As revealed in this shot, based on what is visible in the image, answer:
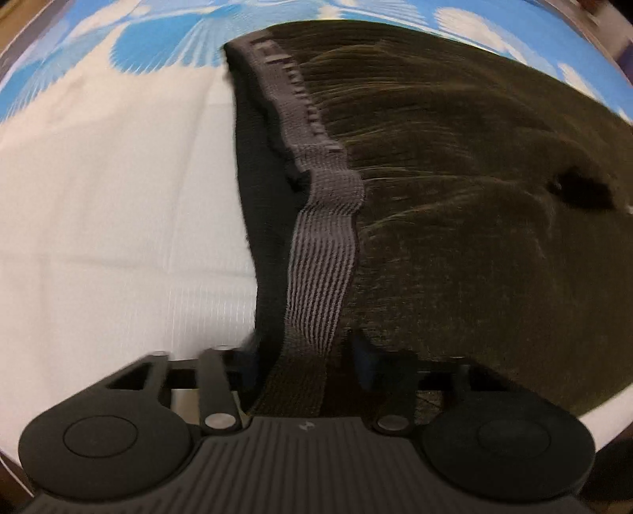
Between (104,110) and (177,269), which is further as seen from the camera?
(104,110)

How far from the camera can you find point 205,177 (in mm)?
187

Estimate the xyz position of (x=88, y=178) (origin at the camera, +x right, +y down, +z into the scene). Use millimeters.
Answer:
(-178, -70, 181)

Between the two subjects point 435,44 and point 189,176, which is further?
point 435,44

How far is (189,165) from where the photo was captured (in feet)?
0.62

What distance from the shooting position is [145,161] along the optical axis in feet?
0.61

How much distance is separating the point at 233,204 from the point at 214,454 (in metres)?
0.16

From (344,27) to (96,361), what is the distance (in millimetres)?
342

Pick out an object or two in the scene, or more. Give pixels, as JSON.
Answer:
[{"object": "grey ribbed elastic waistband", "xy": [320, 260]}, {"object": "pants", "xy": [454, 197]}]

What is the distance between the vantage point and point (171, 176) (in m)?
0.19

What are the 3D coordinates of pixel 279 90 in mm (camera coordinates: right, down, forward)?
(-22, -123, 181)

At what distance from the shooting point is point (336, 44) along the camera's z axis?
0.20 m

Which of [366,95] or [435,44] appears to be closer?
[366,95]

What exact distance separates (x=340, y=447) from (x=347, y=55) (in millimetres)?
256

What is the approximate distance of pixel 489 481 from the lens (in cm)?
3.6

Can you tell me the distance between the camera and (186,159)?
19.0 cm

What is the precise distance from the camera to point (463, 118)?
0.630 feet
